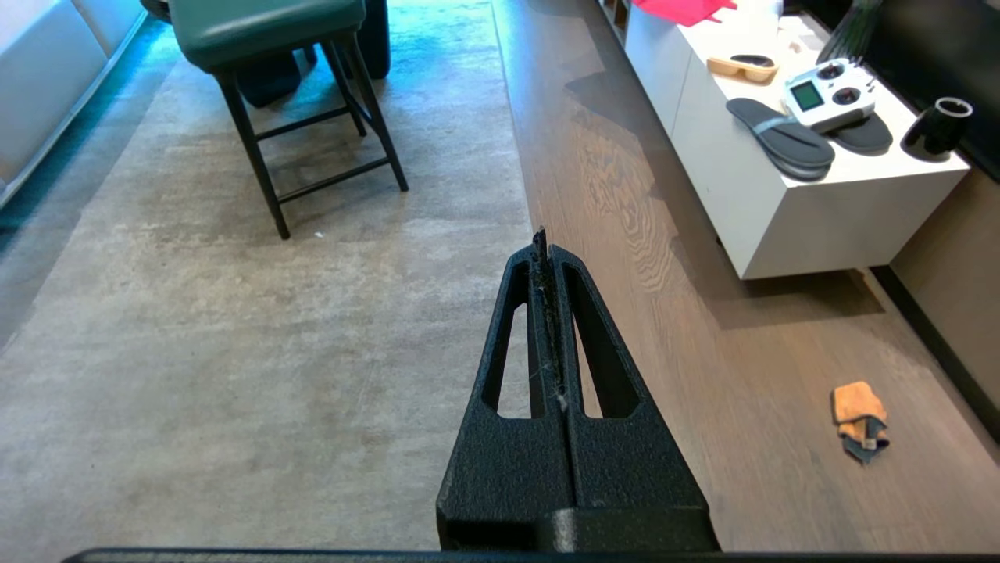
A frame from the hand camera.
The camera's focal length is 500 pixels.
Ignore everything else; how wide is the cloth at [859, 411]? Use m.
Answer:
That'd be about 0.102 metres.
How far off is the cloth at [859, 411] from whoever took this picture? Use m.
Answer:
Estimated at 1.081 metres.
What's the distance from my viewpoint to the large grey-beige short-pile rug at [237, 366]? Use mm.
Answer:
The large grey-beige short-pile rug at [237, 366] sits about 1263 millimetres away.
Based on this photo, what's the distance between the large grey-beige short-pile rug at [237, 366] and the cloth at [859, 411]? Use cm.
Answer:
About 146.2 centimetres.
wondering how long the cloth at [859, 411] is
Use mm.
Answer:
162 millimetres or so.
